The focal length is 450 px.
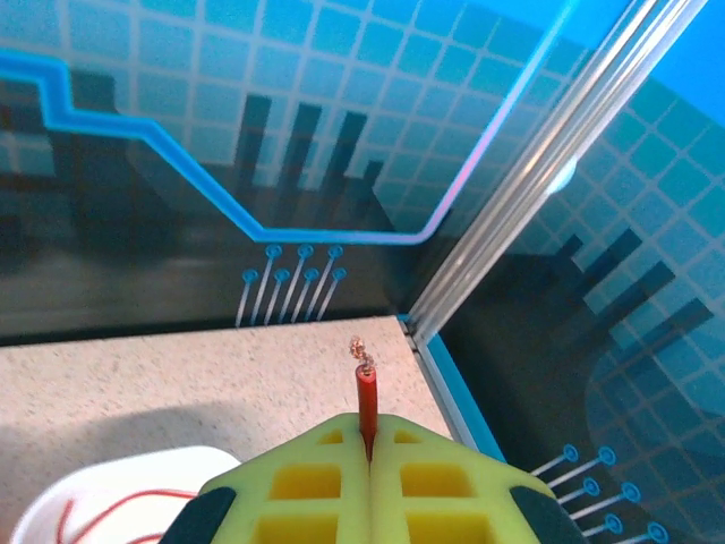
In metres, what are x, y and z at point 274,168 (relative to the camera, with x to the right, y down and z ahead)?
(-0.080, -0.096, 0.395)

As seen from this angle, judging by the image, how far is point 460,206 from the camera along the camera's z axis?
52.2 centimetres

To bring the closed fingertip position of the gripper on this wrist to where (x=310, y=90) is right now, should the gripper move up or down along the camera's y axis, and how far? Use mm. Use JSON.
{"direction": "up", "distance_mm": 182}

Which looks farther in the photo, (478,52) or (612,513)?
(612,513)

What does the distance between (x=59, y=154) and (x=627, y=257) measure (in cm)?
49.2

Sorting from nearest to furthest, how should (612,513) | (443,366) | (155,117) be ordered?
(155,117)
(612,513)
(443,366)

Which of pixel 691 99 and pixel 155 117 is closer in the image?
pixel 155 117

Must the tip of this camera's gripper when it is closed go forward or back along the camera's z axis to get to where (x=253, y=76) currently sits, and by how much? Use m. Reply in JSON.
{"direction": "forward", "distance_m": 0.233}

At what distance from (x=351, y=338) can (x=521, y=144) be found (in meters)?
0.316

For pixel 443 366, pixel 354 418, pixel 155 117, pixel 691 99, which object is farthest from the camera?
pixel 443 366

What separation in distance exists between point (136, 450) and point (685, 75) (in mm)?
593

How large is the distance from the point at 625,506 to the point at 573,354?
15.2cm

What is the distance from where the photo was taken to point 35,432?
0.392 meters

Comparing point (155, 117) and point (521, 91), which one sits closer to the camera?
point (155, 117)

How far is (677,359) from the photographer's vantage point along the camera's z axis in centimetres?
38.8

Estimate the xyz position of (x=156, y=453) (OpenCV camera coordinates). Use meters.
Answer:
(-0.169, 0.145, 0.359)

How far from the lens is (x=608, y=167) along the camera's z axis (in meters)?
0.436

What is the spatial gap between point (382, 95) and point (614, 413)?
0.378m

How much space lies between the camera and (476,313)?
23.81 inches

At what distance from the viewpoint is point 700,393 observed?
37.3 centimetres

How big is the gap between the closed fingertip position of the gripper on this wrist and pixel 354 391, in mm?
461

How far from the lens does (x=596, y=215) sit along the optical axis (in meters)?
0.448

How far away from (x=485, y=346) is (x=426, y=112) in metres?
0.325

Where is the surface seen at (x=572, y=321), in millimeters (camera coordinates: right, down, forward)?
(225, 48, 477)

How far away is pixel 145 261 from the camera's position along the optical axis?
42.2 centimetres

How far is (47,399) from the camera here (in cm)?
41.2

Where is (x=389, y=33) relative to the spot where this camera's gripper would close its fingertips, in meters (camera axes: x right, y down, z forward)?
(0.018, -0.220, 0.242)
